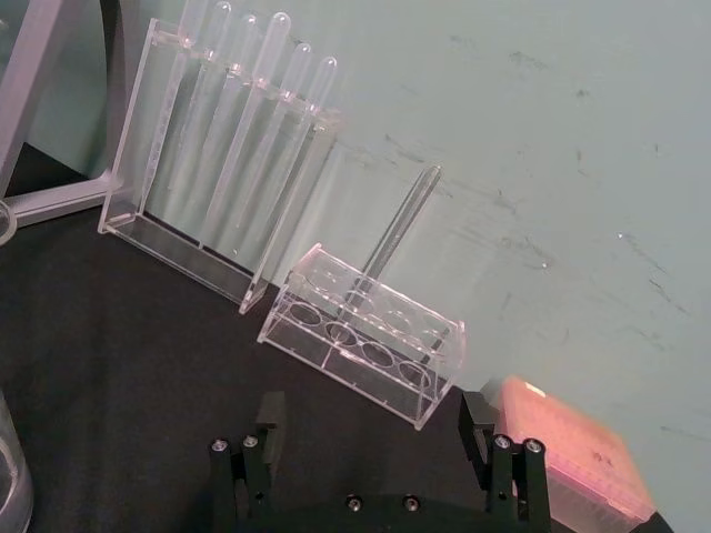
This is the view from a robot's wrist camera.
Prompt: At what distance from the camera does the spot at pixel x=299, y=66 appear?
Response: About 32.9 cm from the camera.

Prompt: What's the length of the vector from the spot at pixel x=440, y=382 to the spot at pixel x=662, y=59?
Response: My estimate is 31.0 cm.

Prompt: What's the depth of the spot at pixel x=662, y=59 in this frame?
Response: I'd estimate 31.6 cm.

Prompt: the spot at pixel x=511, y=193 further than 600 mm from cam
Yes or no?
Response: No

